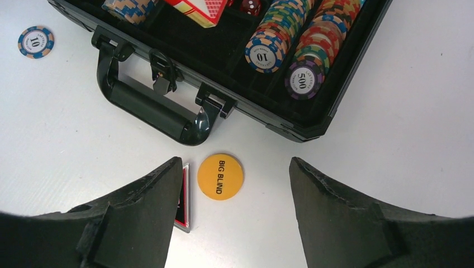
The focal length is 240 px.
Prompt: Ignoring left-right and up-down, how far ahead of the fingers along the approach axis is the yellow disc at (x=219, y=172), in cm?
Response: 4.6 centimetres.

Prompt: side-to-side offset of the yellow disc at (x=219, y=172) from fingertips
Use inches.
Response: Left 0.7 inches.

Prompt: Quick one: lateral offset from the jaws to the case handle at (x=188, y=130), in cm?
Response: Left 4.9 centimetres.

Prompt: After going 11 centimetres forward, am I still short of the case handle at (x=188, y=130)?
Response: No.

